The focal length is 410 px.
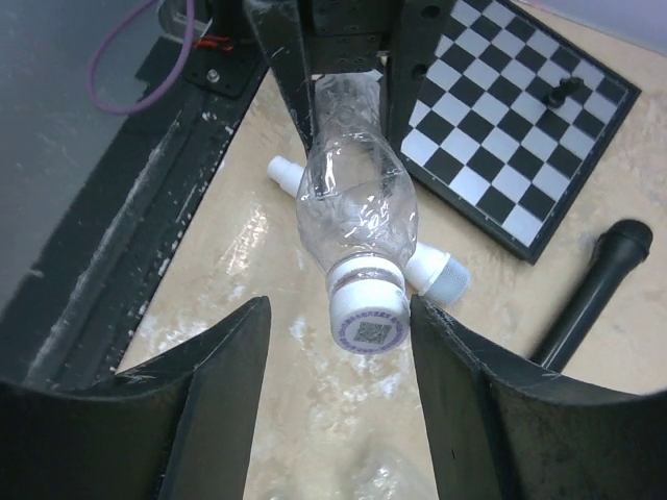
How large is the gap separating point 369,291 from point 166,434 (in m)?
0.089

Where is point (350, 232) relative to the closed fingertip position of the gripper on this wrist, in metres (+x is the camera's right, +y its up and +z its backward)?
(0.005, 0.028, -0.020)

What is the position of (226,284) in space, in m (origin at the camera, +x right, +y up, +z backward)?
(-0.112, -0.028, -0.400)

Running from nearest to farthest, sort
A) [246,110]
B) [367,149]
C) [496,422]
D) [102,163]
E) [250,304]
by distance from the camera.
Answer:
[496,422] < [250,304] < [367,149] < [102,163] < [246,110]

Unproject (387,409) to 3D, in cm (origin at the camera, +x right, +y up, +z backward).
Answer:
(4.2, -14.3, -38.2)

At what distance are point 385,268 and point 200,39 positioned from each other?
44.7 cm

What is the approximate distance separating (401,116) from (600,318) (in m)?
0.363

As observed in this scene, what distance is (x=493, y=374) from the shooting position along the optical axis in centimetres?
7.7

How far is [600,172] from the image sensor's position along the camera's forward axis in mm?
502

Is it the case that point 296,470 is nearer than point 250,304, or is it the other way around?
point 250,304

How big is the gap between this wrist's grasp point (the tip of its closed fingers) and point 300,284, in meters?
0.263

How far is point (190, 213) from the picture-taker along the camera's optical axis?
1.366 feet

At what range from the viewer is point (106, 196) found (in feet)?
1.335

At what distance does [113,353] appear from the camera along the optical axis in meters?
0.365

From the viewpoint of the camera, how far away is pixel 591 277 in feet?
1.386

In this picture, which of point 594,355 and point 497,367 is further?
point 594,355

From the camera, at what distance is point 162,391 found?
0.066 meters

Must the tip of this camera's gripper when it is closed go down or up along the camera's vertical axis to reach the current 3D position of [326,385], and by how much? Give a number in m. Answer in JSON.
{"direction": "down", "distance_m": 0.103}

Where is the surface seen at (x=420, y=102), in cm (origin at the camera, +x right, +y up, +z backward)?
(9.1, 17.9, -47.5)

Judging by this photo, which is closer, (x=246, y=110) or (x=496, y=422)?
(x=496, y=422)

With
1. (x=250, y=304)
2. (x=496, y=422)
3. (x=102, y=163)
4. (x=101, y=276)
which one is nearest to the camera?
(x=496, y=422)

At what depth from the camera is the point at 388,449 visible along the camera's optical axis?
0.371m

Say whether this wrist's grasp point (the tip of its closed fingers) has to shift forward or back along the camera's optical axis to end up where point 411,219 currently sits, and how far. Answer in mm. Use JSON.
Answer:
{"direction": "forward", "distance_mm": 34}

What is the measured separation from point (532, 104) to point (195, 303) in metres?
0.449

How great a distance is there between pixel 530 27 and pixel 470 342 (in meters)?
0.591

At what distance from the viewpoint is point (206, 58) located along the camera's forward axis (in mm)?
469

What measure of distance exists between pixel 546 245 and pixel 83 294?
1.519 feet
